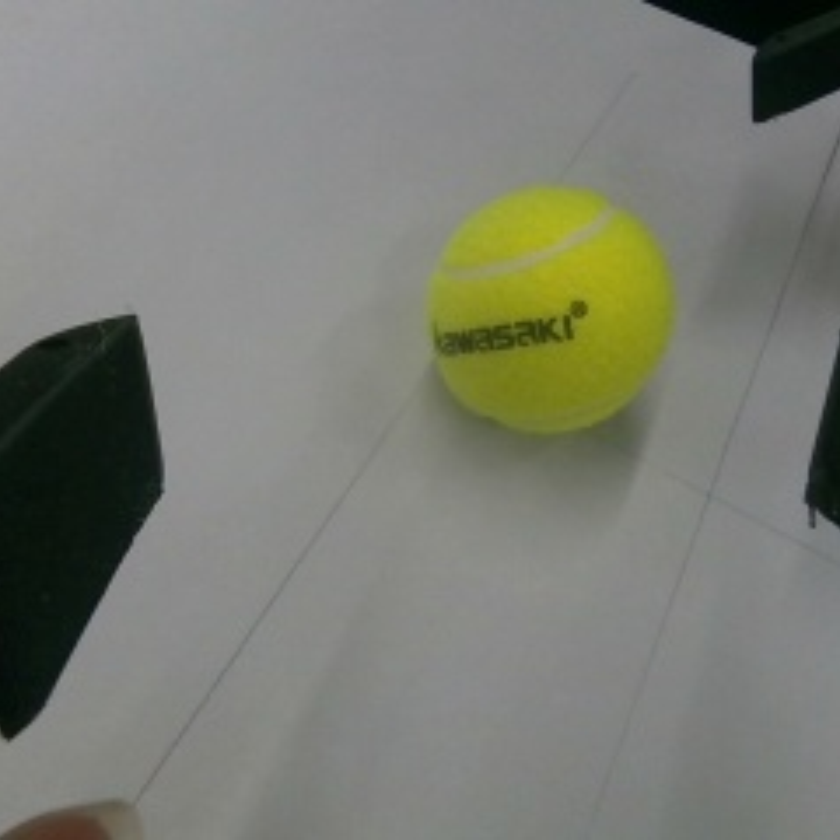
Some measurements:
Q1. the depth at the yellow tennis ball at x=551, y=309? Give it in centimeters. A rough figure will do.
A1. 18 centimeters

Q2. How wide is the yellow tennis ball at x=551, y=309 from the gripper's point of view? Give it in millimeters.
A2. 63 millimeters

